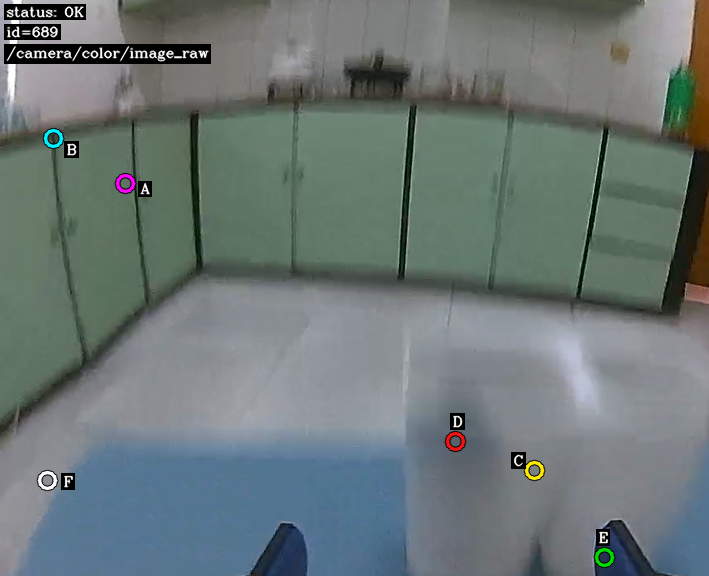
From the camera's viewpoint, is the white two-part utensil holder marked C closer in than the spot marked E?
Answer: No.
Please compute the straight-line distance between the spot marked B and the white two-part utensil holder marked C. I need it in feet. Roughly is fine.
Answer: 5 ft.
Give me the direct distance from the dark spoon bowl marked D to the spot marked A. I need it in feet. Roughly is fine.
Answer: 6 ft.
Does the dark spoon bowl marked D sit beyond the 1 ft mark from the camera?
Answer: No.
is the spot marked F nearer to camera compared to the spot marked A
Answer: Yes.
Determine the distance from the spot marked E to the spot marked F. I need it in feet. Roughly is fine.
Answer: 4 ft.
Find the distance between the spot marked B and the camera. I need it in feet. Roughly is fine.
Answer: 4 ft.
